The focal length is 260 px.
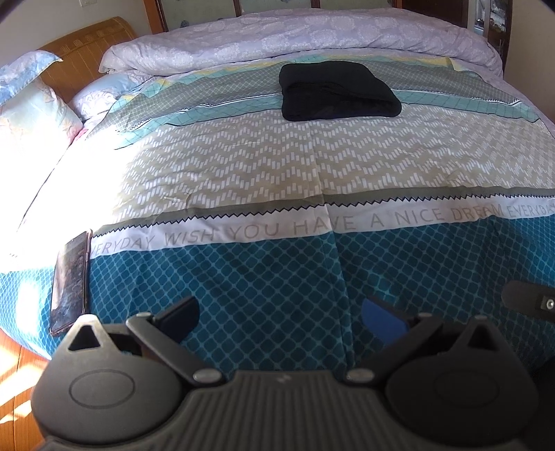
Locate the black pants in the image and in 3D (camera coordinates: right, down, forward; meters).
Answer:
[336, 92], at (0.100, -0.287, 0.438)

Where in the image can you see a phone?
[69,281]

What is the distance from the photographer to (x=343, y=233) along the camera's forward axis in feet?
0.96

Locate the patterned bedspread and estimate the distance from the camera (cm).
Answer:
(278, 173), 37.5 cm

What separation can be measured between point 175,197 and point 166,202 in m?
0.02

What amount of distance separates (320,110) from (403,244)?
31.7cm

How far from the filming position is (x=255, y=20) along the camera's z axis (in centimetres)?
101.1

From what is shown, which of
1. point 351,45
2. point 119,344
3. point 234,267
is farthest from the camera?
point 351,45

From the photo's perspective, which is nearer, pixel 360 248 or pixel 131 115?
pixel 360 248

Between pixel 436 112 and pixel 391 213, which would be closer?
pixel 391 213

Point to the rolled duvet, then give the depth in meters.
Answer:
(295,38), 0.862 meters

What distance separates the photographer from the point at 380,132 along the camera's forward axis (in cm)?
42.9

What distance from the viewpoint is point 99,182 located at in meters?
0.44

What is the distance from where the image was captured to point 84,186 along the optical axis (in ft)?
1.48

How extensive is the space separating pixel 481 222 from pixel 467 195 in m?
0.06

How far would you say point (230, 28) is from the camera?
1.02 metres

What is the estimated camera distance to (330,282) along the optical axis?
0.834 ft

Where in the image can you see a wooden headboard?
[87, 45]

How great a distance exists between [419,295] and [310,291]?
112 millimetres

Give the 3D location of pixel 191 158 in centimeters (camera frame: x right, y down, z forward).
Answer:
(-17.0, -14.9, 43.4)

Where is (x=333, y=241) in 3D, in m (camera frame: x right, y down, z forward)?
(0.053, 0.001, 0.285)

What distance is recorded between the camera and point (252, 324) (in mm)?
234
